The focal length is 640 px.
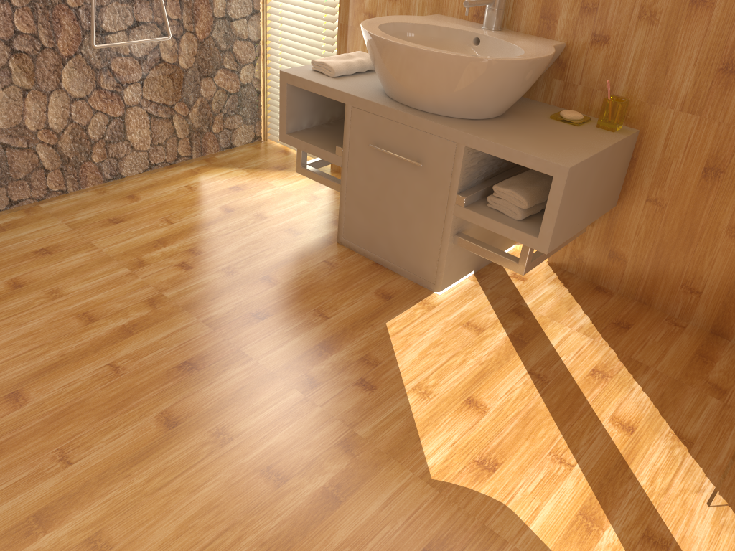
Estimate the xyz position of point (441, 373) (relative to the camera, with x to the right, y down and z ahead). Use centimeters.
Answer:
(21, 28, 181)

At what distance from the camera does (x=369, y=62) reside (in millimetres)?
2345

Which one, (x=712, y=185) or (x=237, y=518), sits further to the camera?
(x=712, y=185)

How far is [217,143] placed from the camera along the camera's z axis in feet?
9.90

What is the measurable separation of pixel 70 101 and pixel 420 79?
1384 millimetres

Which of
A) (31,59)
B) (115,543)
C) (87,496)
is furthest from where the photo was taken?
(31,59)

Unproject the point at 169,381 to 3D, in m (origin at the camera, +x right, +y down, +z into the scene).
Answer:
(-0.53, 0.28, 1.70)

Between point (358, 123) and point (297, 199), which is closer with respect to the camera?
point (358, 123)

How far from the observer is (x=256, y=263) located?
7.34 ft

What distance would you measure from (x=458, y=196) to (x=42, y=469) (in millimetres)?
1324

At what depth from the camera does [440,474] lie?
4.92 feet

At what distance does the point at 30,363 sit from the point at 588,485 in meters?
1.47

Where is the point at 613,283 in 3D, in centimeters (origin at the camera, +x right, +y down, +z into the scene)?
(87, 3, 226)

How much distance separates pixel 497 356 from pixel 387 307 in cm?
39

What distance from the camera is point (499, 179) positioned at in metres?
2.08

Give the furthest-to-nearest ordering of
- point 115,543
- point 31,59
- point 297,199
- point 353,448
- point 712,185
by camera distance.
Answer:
point 297,199 → point 31,59 → point 712,185 → point 353,448 → point 115,543

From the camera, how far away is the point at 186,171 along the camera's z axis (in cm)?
286

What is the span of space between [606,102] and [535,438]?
1.05 meters

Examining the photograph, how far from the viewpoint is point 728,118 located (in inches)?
72.3

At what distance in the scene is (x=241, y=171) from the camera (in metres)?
2.91

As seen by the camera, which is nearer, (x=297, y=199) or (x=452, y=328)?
(x=452, y=328)

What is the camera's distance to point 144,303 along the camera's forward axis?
6.51ft

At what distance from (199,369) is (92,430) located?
317 mm
